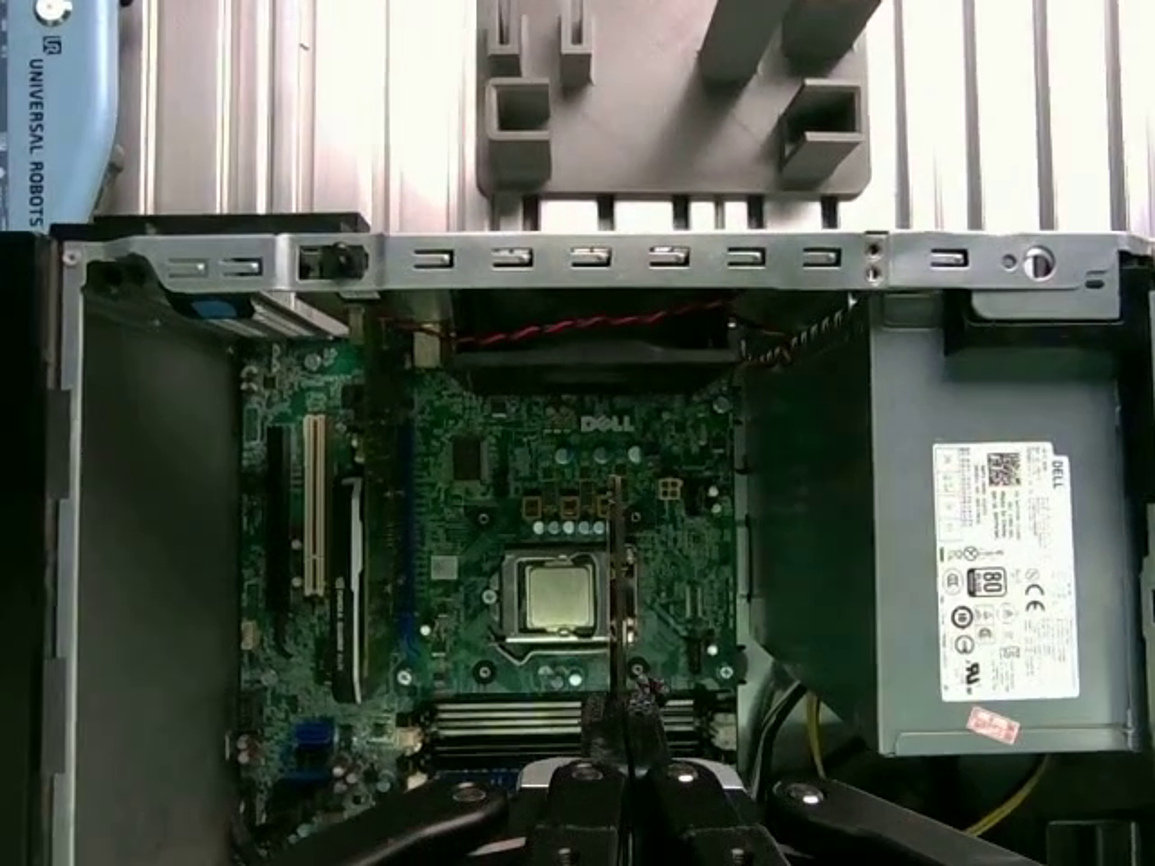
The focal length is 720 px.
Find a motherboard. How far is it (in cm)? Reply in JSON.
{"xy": [426, 515], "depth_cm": 35.5}
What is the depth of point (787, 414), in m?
0.299
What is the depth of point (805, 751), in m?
0.364
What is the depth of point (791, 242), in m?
0.203
